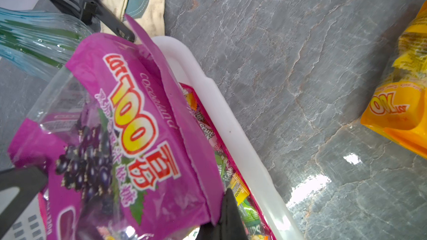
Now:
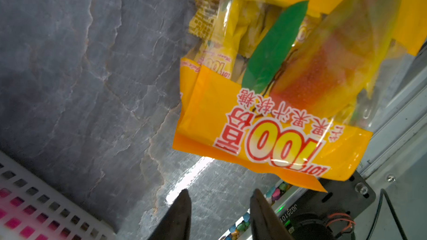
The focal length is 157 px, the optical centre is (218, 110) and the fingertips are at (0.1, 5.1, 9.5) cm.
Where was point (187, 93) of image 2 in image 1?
[414, 105]
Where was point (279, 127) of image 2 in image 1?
out of view
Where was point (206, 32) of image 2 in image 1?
[417, 66]
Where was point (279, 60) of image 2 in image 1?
out of view
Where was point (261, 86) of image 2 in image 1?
out of view
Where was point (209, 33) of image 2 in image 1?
[421, 67]
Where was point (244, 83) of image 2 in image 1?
out of view
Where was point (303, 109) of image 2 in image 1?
out of view
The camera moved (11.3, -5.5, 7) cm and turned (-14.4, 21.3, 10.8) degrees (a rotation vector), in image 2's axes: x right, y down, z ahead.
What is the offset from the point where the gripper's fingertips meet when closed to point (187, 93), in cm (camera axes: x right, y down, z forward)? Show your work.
Same point in image 1: (414, 105)
Lens distortion: small
With the camera's turn undone = (414, 105) rotated by (14.4, -21.3, -10.8) degrees = (309, 48)
Disparity in x = 309 − 187 = 122 px
Pixels from centre = 309 − 218 = 91 px
Depth = (focal length × move right − pixels from centre × move ahead) ÷ disparity = (157 × 11.3 − 91 × 7) ÷ 122 = (1774.1 − 637) ÷ 122 = 1137.1 ÷ 122 = 9.3 cm
Right of the camera = (x − centre x) × depth ÷ focal length = (187 − 218) × 9.3 ÷ 157 = -1.8 cm
Down from the camera = (y − centre y) × depth ÷ focal length = (93 − 110) × 9.3 ÷ 157 = -1.0 cm
From the fingertips = (right, down, depth) − fingertips = (-1.8, -1.0, 9.3) − (0.1, 5.1, 9.5) = (-1.9, -6.1, -0.2) cm
Between the fingers? no
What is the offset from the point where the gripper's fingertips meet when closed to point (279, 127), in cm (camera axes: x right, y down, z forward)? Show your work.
Same point in image 1: out of view, so can't triangulate
Estimated depth ≈ 9.8 cm
Right of the camera = (x − centre x) × depth ÷ focal length = (279 − 218) × 9.8 ÷ 157 = 3.8 cm
Down from the camera = (y − centre y) × depth ÷ focal length = (127 − 110) × 9.8 ÷ 157 = 1.1 cm
From the fingertips = (right, down, depth) − fingertips = (3.8, 1.1, 9.8) − (0.1, 5.1, 9.5) = (3.7, -4.0, 0.3) cm
Between the fingers? no
